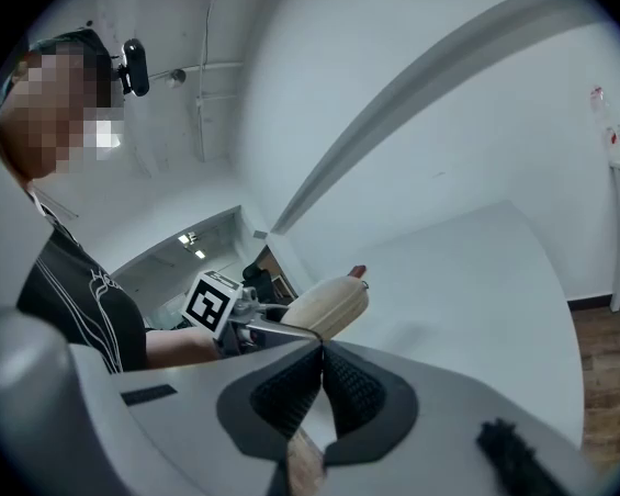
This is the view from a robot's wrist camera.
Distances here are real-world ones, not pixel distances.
line length the point at x=246, y=316 to the point at x=450, y=303: 371 mm.
line length the point at x=308, y=112 to the point at x=238, y=137: 1417 mm.
line length the point at x=328, y=314 to the point at x=226, y=165: 2985 mm.
front-most of the point at x=226, y=165, the point at x=246, y=316: The point at x=246, y=316.
